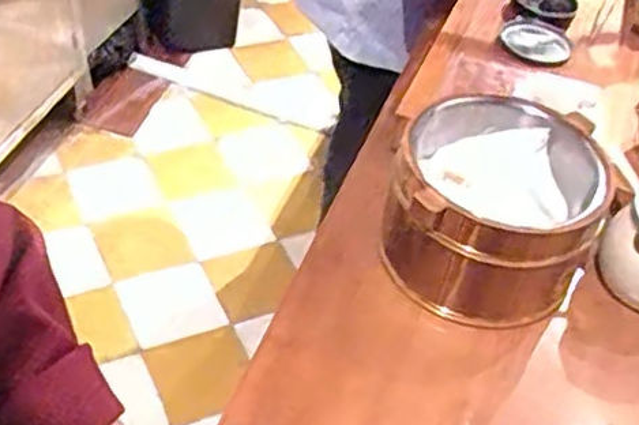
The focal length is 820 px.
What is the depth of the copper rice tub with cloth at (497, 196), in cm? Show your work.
Opposite edges: (492, 94), (492, 327)
True span ≈ 22.1 cm
Apparent span = 327 - 94 = 233 px
Depth = focal length * true span / apparent span = 820 * 22.1 / 233 = 77.8 cm
